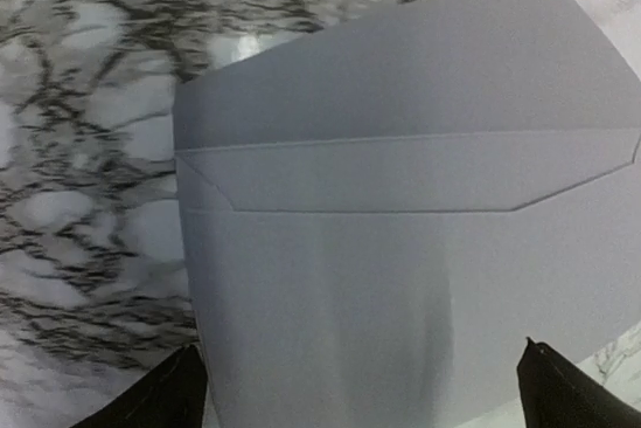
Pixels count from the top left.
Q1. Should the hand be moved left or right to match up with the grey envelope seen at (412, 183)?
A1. right

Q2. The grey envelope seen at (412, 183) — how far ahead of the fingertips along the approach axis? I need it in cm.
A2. 4.8

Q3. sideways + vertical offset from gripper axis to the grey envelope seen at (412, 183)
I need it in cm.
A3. right 1.6, then up 3.1

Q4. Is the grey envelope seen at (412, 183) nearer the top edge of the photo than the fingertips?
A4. yes

